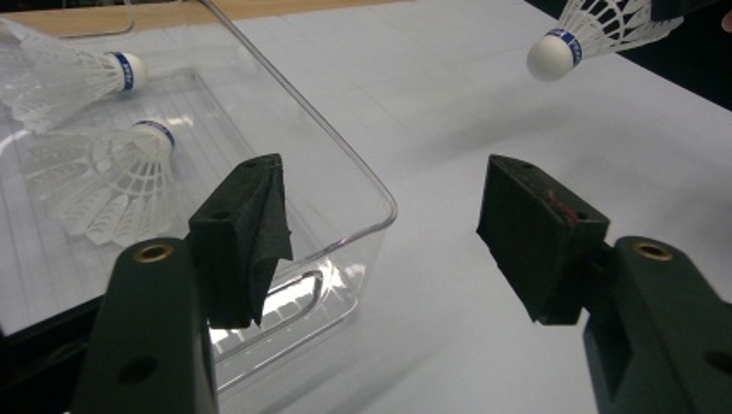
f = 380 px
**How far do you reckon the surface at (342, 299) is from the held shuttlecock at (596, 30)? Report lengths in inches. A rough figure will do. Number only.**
8

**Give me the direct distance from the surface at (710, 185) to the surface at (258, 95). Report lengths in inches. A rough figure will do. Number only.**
16

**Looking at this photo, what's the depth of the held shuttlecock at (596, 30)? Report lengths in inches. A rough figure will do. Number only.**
8

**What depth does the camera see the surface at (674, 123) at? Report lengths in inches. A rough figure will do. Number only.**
16

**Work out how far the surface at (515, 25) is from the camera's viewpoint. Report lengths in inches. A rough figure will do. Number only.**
21

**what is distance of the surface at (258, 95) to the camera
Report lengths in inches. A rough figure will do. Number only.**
9

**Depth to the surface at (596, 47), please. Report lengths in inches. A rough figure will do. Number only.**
8

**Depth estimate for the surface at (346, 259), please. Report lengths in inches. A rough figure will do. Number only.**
5

